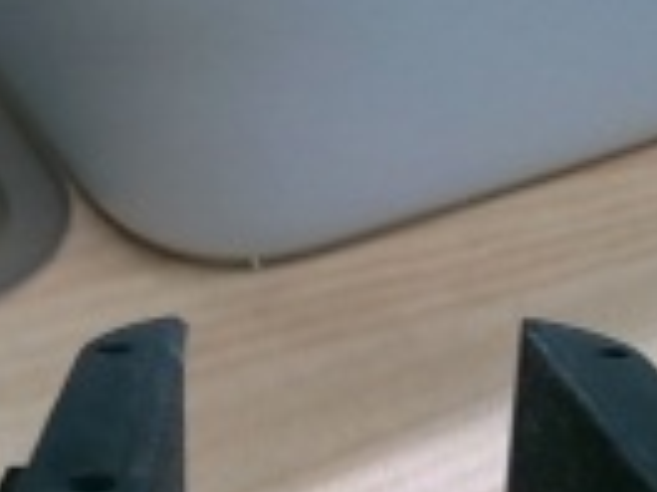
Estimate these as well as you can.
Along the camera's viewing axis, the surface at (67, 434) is 7.9 centimetres out.
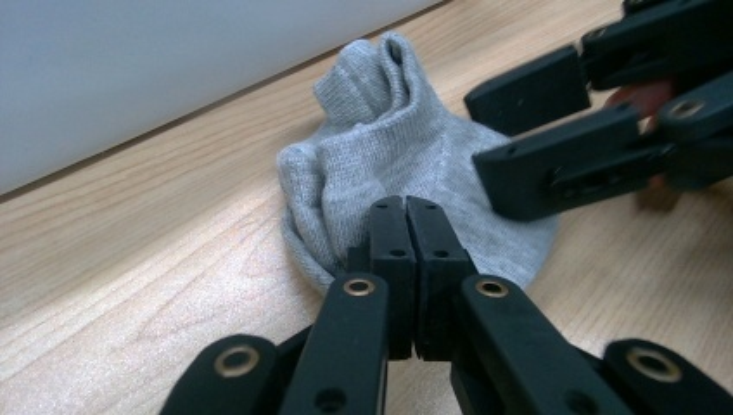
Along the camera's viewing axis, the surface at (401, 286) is 7.2 centimetres out.
